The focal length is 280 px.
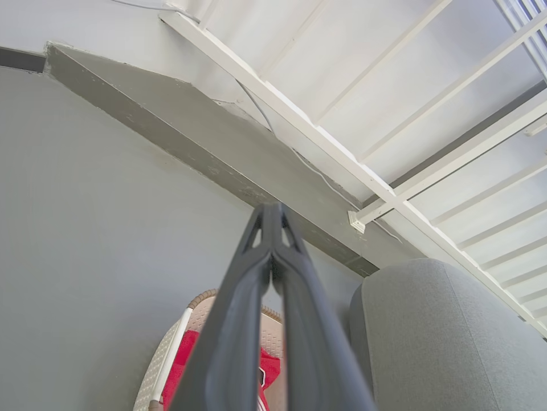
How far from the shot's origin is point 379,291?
27.25 inches

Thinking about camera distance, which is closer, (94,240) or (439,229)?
(94,240)

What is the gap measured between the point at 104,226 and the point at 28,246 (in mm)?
118

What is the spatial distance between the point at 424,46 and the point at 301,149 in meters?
0.49

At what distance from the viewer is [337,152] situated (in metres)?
0.80

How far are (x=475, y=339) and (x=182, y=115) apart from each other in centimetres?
79.4

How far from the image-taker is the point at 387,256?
1053 millimetres

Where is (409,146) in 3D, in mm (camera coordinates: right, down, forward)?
(507, -219, 1050)

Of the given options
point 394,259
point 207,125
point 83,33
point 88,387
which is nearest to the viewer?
point 88,387

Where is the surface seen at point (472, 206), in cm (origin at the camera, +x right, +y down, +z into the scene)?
(65.2, 0.3, 92.5)

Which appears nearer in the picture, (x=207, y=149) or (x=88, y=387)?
(x=88, y=387)

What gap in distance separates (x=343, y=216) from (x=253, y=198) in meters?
0.38

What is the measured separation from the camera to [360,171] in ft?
2.77

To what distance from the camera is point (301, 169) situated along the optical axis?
0.98m

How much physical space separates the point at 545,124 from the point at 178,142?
40.02 inches

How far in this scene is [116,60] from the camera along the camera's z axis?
0.64 meters

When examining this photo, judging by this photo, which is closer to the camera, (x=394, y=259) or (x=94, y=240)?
(x=94, y=240)

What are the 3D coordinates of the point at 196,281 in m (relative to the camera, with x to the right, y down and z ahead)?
(-0.157, 0.153, 0.559)

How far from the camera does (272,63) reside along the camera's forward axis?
26.27 inches

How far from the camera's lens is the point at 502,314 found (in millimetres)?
610

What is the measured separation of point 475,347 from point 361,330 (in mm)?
236

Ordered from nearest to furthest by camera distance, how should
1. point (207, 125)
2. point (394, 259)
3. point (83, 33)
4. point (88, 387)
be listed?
point (88, 387) < point (83, 33) < point (207, 125) < point (394, 259)

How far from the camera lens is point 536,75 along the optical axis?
2.714 ft
